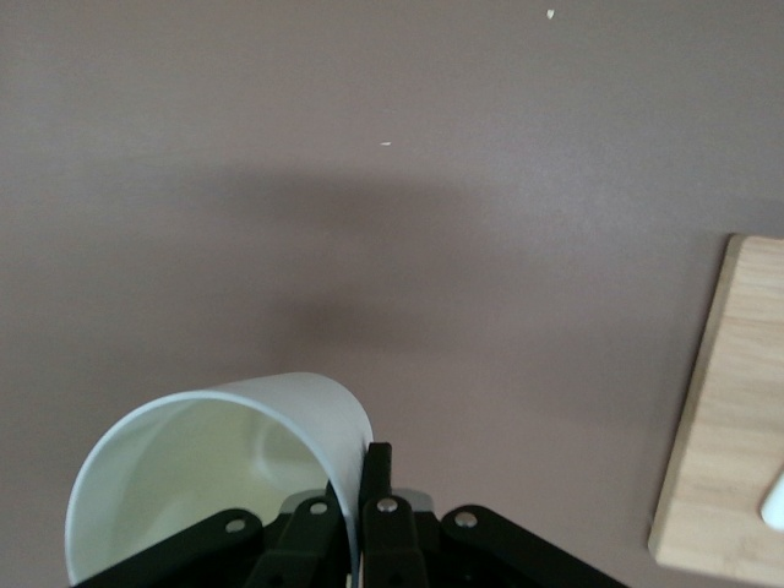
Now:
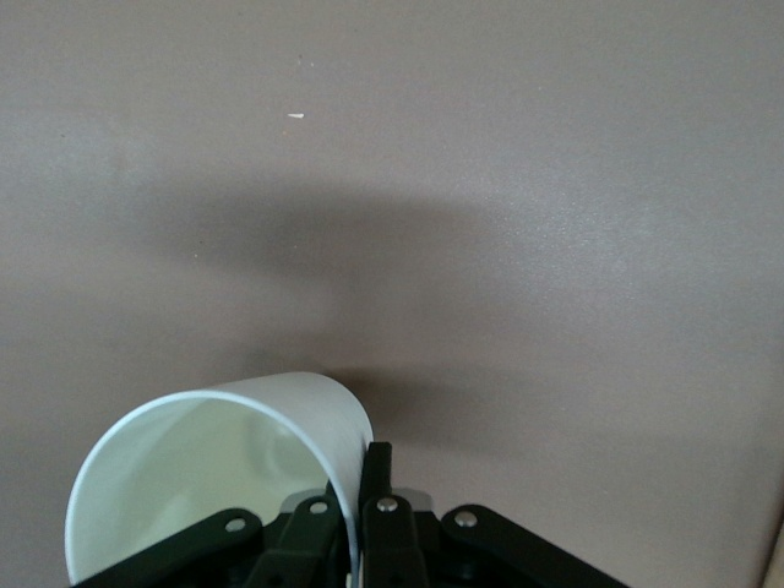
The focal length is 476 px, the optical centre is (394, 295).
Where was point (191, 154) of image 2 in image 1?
[326, 173]
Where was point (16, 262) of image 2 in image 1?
[217, 246]
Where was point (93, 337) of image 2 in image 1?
[267, 289]
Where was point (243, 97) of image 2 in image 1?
[356, 136]
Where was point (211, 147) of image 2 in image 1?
[338, 167]
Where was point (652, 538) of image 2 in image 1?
[617, 390]
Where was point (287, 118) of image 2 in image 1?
[384, 147]
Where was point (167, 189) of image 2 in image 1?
[311, 194]
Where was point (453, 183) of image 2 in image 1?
[488, 181]
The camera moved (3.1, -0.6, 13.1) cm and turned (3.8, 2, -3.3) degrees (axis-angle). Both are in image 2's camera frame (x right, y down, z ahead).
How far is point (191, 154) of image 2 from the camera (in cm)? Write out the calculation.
Same point in image 1: (326, 173)
Lens distortion: small
With the camera's turn undone = (326, 173) rotated by (-3.8, -2, 3.3) degrees = (316, 201)
Parallax in x = 316 − 191 = 125 px
Pixels from centre = 316 − 394 = -78 px
Depth = (focal length × move right − pixels from centre × move ahead) ÷ parallax = (476 × 3.1 − (-78) × 13.1) ÷ 125 = (1475.6 − (-1021.8)) ÷ 125 = 2497.4 ÷ 125 = 20.0 cm
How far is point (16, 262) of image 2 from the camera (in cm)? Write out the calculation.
Same point in image 1: (217, 246)
Lens distortion: small
With the camera's turn undone = (217, 246) rotated by (-3.8, -2, 3.3) degrees = (201, 267)
Parallax in x = 201 − 16 = 185 px
Pixels from centre = 201 − 394 = -193 px
Depth = (focal length × move right − pixels from centre × move ahead) ÷ parallax = (476 × 3.1 − (-193) × 13.1) ÷ 185 = (1475.6 − (-2528.3)) ÷ 185 = 4003.9 ÷ 185 = 21.6 cm
